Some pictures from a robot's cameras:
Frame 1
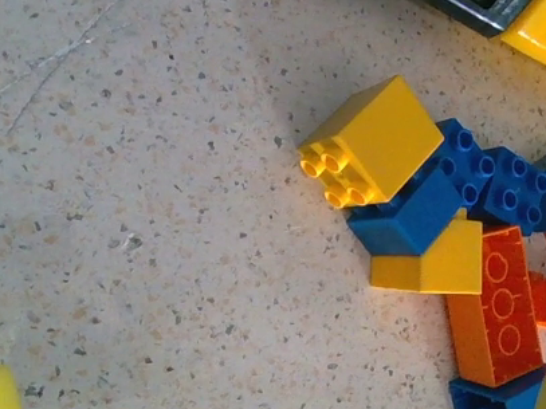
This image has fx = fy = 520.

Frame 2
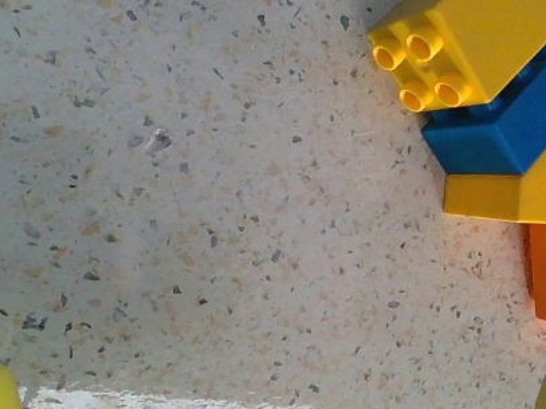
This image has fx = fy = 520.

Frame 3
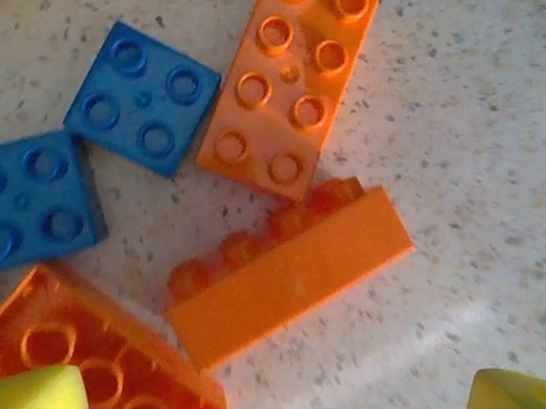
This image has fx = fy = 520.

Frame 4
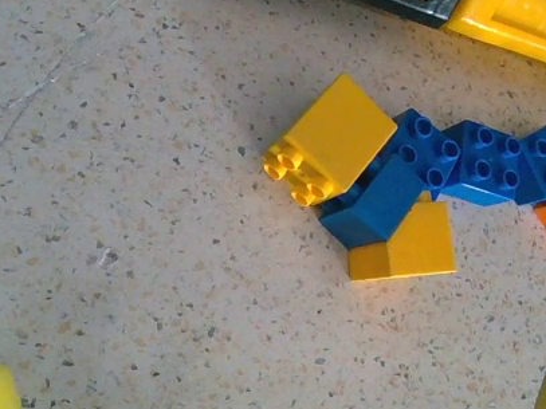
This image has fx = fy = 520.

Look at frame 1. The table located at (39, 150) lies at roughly 17.0 centimetres from the camera.
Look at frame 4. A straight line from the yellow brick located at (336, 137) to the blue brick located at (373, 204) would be 2.9 centimetres long.
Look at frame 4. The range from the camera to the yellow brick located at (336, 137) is 20.0 centimetres.
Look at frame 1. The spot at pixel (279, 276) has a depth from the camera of 20.3 centimetres.
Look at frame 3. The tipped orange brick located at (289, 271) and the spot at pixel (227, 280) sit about 1.5 centimetres from each other.
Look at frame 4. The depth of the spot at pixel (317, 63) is 24.0 centimetres.
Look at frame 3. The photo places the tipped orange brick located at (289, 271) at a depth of 13.1 centimetres.
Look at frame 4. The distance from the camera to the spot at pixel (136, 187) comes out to 20.1 centimetres.
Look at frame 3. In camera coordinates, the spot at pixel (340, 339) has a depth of 16.5 centimetres.
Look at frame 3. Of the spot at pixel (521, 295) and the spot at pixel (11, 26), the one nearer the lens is the spot at pixel (11, 26).
